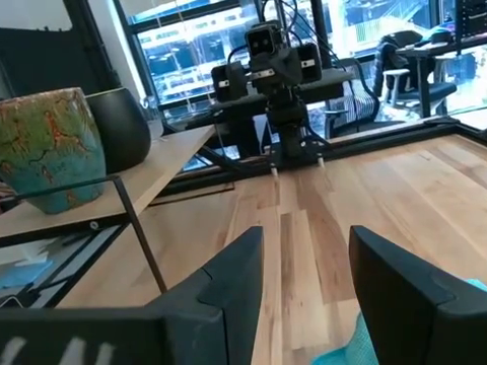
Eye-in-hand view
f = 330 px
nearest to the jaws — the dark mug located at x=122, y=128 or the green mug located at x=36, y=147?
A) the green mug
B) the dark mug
A) the green mug
